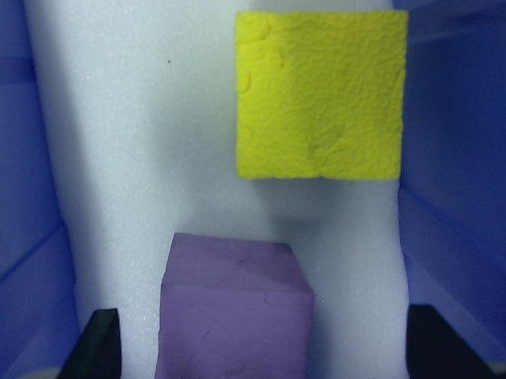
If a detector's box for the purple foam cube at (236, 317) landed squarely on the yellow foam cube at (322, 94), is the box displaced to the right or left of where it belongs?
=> right
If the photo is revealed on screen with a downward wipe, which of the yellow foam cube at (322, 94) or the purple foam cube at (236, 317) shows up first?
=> the yellow foam cube
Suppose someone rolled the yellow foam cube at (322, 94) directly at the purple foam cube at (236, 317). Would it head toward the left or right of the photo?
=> left
